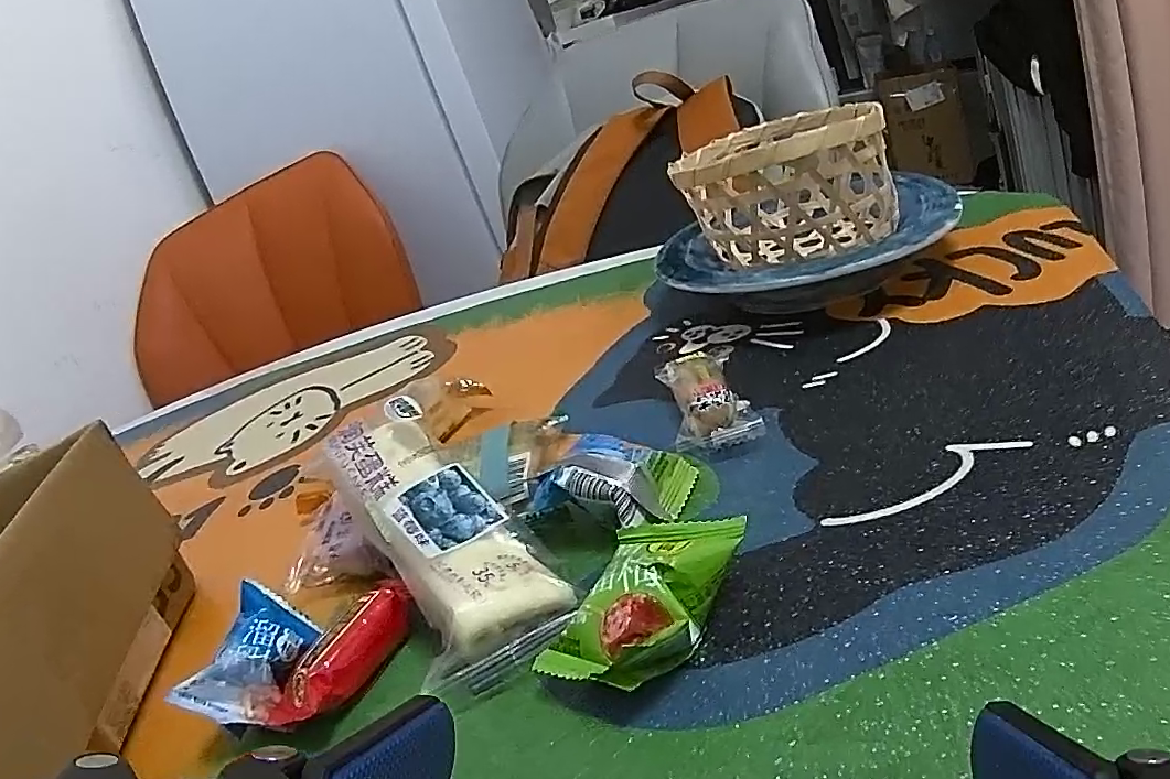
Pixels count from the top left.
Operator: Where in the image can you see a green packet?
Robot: (646, 608)
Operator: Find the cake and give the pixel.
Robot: (453, 531)
